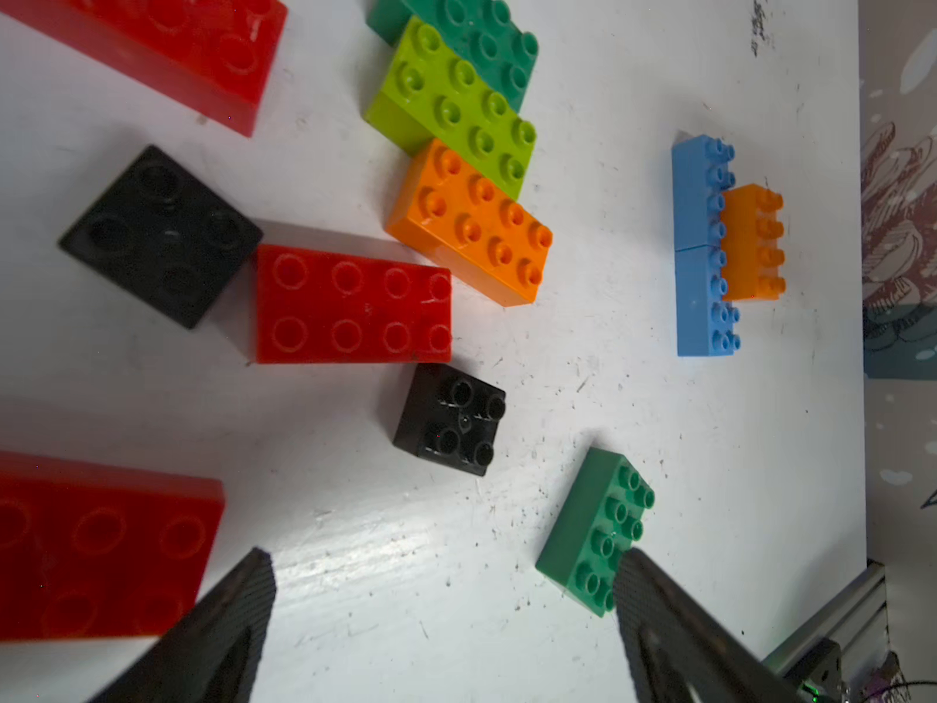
(1) Measured horizontally, which is nearer the left border of the photo: the dark green brick @ (595, 529) or the red brick @ (34, 542)?
Solution: the red brick
(2) After turning this image a quarter turn counterclockwise, is the red brick @ (34, 542) below or above the black brick @ (451, 420)?
Solution: below
(3) Held up as a printed transparency and seen from its reverse side, which side of the dark green brick @ (595, 529) would the black brick @ (451, 420) be on, left or right?
Solution: right
(4) If a torch held at the camera lights two identical objects, which ends up lit more weakly, the dark green brick @ (595, 529) or the red brick @ (34, 542)?
Solution: the dark green brick
(5) Suppose we store range-from-camera for the red brick @ (34, 542) and the dark green brick @ (595, 529). Which gets the maximum of the two ranges, the red brick @ (34, 542) or the dark green brick @ (595, 529)?
Solution: the dark green brick
